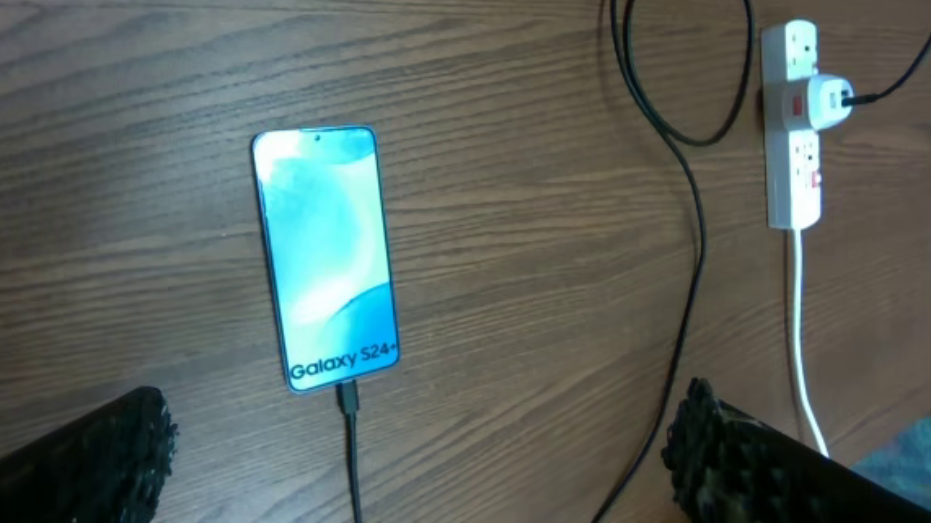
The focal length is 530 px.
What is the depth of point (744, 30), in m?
0.512
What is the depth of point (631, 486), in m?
0.484
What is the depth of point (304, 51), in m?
0.317
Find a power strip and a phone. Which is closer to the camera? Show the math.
Power strip: at (789, 39), depth ≈ 50.6 cm
Phone: at (318, 180), depth ≈ 31.8 cm
Depths: 31.8 < 50.6
Closer to the camera: phone
